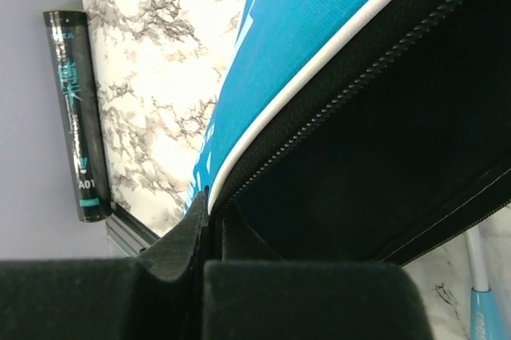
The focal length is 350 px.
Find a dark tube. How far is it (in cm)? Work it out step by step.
Position in the image: (67, 26)
Edge pixels: (64, 10), (100, 219)
Apparent span = sqrt((100 - 64)^2 + (219 - 10)^2) = 212 px
Real span: about 38.6 cm
Distance = focal length * real span / apparent span = 350 * 38.6 / 212 = 63.7 cm
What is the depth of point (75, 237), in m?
0.727
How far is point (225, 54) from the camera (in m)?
0.329
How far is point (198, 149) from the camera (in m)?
0.400
